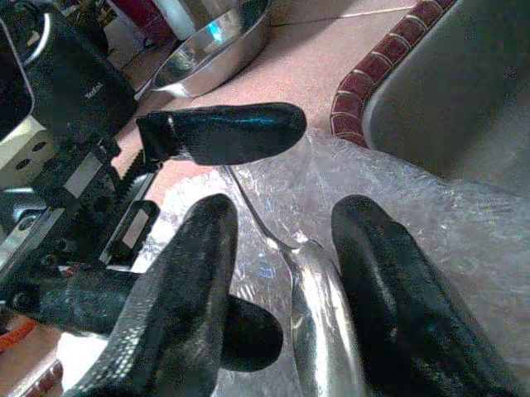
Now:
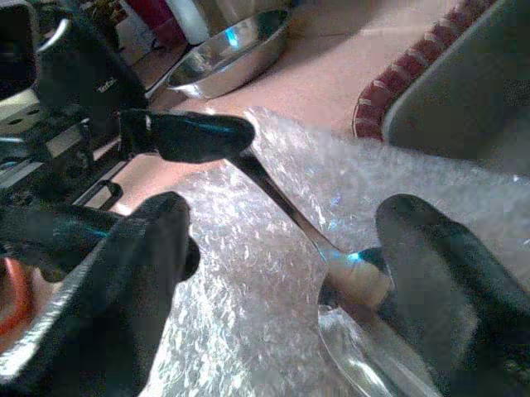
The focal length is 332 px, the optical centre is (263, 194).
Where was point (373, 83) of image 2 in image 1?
[352, 73]
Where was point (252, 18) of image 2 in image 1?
[235, 9]
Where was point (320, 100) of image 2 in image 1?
[300, 93]
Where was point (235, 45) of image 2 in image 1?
[219, 38]
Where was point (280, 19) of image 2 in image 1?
[261, 8]
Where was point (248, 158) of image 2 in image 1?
moved
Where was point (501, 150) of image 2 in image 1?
[497, 129]
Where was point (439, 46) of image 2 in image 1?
[421, 28]
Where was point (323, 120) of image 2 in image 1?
hidden
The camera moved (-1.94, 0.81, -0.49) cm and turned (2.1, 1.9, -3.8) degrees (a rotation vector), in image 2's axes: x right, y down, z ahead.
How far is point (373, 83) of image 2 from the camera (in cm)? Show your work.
In image 1: (352, 73)
Lens distortion: small
Corrected for the turn = (352, 73) rotated by (-2.1, -1.9, 3.8) degrees = (347, 93)
Disparity in x = 347 - 373 = -26 px
Pixels from centre = 347 - 263 = 84 px
Depth = (focal length × move right - pixels from centre × move ahead) / disparity = (332 × (-1.94) - 84 × (-0.49)) / (-26) = (-644.08 - (-41.16)) / (-26) = -602.92 / (-26) = 23.2 cm
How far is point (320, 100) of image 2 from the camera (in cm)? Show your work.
In image 1: (300, 93)
Lens distortion: small
Corrected for the turn = (300, 93) rotated by (-2.1, -1.9, 3.8) degrees = (295, 109)
Disparity in x = 295 - 320 = -25 px
Pixels from centre = 295 - 263 = 32 px
Depth = (focal length × move right - pixels from centre × move ahead) / disparity = (332 × (-1.94) - 32 × (-0.49)) / (-25) = (-644.08 - (-15.68)) / (-25) = -628.4 / (-25) = 25.1 cm
